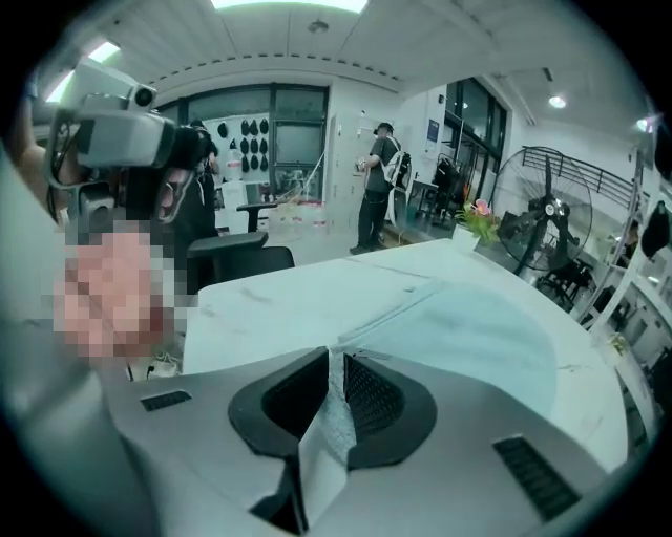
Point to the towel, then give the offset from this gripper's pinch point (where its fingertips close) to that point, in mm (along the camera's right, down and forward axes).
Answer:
[471,324], offset (190, 19, 64)

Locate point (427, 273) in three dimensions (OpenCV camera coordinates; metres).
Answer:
(0.173, 0.003, 0.277)

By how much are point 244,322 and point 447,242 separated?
573 mm

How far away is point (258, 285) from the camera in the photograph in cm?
20.4

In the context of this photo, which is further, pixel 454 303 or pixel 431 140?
pixel 431 140

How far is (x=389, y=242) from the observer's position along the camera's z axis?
7.163 feet

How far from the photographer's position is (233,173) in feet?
6.217

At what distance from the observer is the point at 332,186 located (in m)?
2.223

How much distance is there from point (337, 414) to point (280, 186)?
313.3cm

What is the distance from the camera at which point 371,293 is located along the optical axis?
216 millimetres

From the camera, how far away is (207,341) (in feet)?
0.407

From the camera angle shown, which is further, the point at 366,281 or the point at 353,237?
the point at 353,237

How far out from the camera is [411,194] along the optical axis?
2.784 meters

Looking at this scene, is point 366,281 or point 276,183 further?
point 276,183

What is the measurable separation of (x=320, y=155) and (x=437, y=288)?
311.6cm

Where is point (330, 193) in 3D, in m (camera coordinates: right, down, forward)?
(-0.103, -1.212, 2.314)

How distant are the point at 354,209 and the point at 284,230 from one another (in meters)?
1.205

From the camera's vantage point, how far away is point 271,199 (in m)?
2.594
